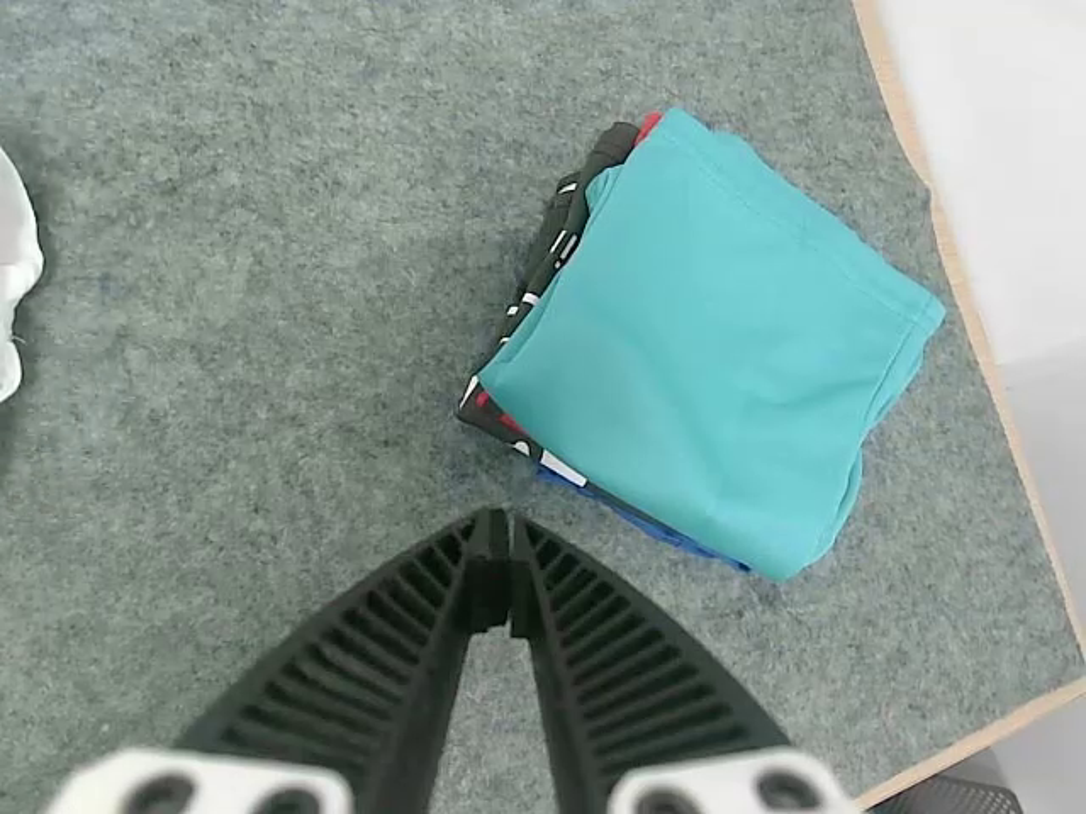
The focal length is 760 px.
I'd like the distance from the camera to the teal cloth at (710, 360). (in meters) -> 0.301 m
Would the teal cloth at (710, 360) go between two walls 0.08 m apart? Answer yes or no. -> no
